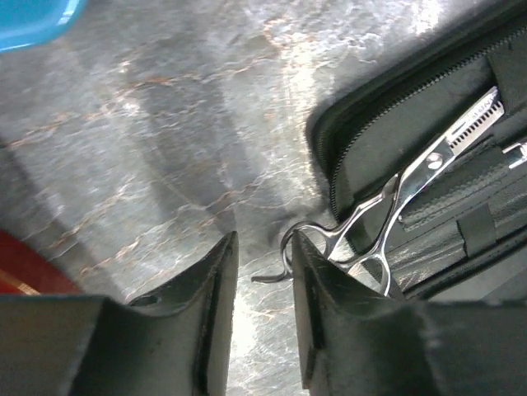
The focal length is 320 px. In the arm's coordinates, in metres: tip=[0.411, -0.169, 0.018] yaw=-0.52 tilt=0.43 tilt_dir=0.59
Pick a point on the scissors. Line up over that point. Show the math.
Scissors: at (407, 183)
Going straight down, the gripper lands at: (261, 230)
Gap right in the image ~ 0.066 m
Gap up in the image ~ 0.024 m
Image right, in the arm's axes = (cos(yaw), sin(yaw)) = (cos(-0.52), sin(-0.52)) = (0.868, -0.497)
Image up, in the arm's axes = (-sin(yaw), cos(yaw)) = (0.497, 0.868)
Move = gap right * image right + gap up * image up = 0.066 * (0.868, -0.497) + 0.024 * (0.497, 0.868) = (0.069, -0.012) m
Target = tip + move = (0.411, -0.169) + (0.069, -0.012) = (0.480, -0.181) m
Length of the move = sqrt(0.069**2 + (-0.012)**2) = 0.070 m
Lined up to begin with (within 0.02 m)? 0.070 >= 0.02, so no
